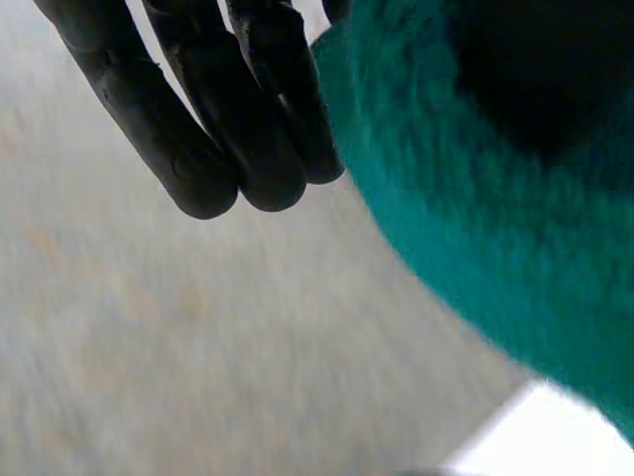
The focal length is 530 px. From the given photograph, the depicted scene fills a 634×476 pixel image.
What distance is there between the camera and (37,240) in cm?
67.6

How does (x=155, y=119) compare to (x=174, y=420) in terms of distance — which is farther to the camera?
(x=174, y=420)

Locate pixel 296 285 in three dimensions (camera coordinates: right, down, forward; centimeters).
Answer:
(-2.8, 6.4, 72.7)

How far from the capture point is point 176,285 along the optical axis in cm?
70.3

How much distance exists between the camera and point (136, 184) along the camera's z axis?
697mm

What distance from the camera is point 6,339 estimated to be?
0.670 meters

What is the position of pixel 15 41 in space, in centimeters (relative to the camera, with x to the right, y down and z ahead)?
(-38.1, -24.9, 66.5)

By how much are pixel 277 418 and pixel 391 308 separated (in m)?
0.215

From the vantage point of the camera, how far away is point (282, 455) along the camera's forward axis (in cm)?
71.7

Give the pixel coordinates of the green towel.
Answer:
(600, 279)

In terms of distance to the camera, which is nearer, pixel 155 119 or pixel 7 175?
pixel 155 119

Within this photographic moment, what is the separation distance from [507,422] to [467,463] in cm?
7.9

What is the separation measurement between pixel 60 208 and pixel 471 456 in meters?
0.639

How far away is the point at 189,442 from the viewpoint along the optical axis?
700 mm

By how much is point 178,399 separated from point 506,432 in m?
0.442

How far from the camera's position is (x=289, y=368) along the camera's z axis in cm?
72.1

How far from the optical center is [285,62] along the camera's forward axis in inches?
5.17
